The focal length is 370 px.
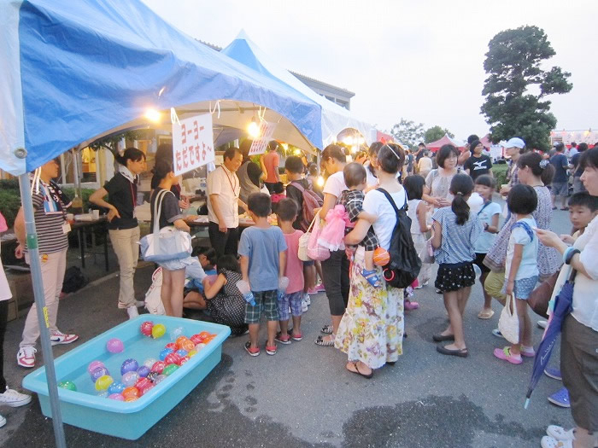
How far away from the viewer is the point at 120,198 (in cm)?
384

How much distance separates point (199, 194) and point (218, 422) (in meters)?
6.37

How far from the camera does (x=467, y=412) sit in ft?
8.68

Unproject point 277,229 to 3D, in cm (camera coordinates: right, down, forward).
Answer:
(-19, 5, 332)

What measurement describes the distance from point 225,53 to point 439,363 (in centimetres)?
590

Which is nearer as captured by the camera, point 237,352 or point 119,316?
point 237,352

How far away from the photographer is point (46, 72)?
1.79 metres

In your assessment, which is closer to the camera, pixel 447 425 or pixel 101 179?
pixel 447 425

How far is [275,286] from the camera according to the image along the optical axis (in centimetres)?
332

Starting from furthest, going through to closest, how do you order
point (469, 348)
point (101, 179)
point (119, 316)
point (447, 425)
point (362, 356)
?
point (101, 179)
point (119, 316)
point (469, 348)
point (362, 356)
point (447, 425)

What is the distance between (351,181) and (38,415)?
281 centimetres

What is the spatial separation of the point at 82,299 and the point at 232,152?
2644 millimetres

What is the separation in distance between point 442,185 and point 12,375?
15.5 ft

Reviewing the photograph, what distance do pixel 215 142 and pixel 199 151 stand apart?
6.32m

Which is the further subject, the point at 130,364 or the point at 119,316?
the point at 119,316

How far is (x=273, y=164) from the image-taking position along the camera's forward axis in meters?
6.70

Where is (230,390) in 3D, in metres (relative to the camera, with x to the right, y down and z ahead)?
(-0.53, 1.29, 2.89)

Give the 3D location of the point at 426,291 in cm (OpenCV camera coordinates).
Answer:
(173, 92, 507)

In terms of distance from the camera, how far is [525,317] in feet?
10.3

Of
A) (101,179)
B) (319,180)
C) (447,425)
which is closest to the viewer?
(447,425)

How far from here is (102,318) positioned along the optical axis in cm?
414

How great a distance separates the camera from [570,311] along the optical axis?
2049mm

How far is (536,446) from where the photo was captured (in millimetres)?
2326
